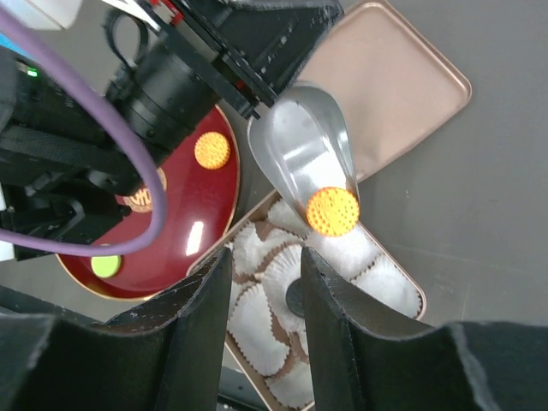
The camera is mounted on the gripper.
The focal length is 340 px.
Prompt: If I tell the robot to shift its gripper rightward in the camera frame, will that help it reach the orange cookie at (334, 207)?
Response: Yes

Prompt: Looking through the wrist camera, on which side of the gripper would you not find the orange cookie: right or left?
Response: Left

